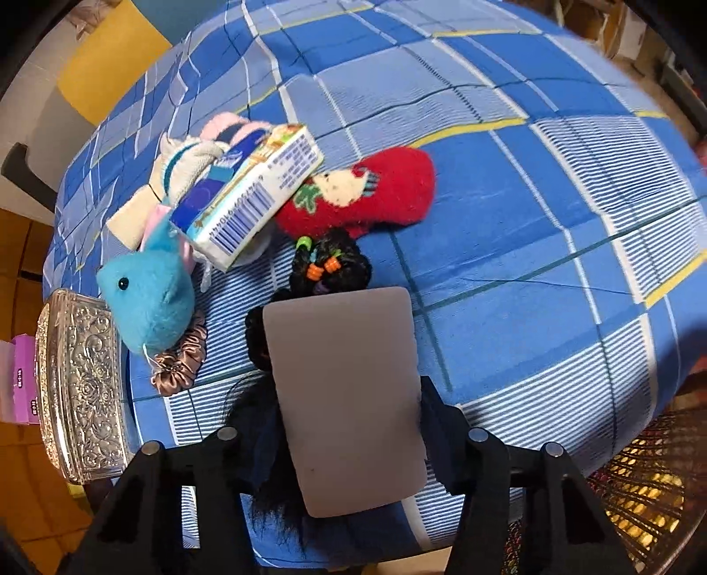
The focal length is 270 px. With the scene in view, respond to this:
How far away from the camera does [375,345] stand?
10.0 centimetres

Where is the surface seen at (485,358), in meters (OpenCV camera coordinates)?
(0.068, 0.025, 0.125)

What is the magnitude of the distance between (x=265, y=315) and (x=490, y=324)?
0.11 meters

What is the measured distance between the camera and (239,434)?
0.07 metres

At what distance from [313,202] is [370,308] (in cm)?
6.1

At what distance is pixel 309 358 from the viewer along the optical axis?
0.10 meters

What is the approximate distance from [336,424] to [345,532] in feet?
0.33

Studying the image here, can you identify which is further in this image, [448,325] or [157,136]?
[157,136]

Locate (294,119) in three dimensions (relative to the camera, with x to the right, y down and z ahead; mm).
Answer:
(-50, -166, 192)

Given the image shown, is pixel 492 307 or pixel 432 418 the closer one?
pixel 432 418

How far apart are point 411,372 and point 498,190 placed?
0.12 meters

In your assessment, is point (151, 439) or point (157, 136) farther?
point (157, 136)

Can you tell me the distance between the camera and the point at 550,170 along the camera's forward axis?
126 mm

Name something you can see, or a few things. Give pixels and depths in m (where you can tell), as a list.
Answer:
- pink scrunchie (181,358): 0.165 m
- ornate metal tissue box (79,385)
- wicker basket (640,486)
- red sock (375,190): 0.123 m
- barcoded carton (256,194): 0.104 m
- blue checked cloth (508,221): 0.132 m

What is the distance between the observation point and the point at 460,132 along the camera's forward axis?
0.15m

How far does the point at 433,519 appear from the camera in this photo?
0.12 meters

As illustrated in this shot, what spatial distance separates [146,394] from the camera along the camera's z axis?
0.602 feet

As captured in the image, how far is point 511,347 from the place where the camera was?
12.1 centimetres
